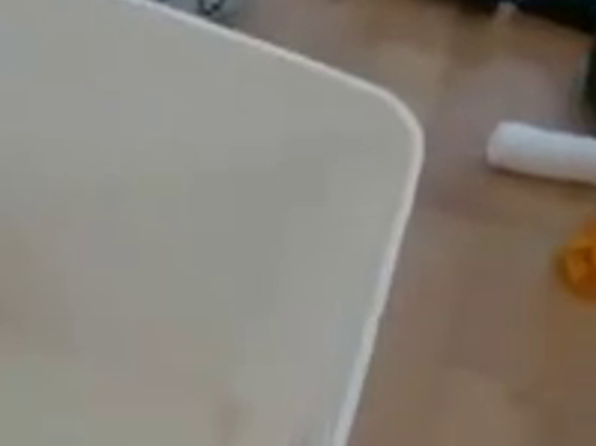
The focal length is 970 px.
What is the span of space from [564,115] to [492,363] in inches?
8.27

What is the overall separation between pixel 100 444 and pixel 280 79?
214 mm

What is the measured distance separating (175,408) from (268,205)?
0.150 m

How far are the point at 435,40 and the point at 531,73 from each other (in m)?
0.069

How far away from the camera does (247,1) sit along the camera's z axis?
2.117 feet

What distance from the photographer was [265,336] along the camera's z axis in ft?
1.341

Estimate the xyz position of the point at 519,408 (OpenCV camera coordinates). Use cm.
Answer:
(11.7, 10.1, 52.7)

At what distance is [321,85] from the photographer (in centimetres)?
31.7

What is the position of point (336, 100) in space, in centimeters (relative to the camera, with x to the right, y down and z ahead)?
(1.1, -3.8, 32.0)

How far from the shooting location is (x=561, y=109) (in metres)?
0.678

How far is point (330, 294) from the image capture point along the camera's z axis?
0.347 m

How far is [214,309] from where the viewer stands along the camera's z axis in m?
0.411

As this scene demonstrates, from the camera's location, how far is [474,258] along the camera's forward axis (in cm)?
58.1

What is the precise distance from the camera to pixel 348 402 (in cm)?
25.1

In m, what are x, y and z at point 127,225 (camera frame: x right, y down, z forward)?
(-0.069, 0.002, 0.387)

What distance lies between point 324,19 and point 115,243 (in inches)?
12.72

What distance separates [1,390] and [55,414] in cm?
2.8

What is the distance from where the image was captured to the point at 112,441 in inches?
17.58
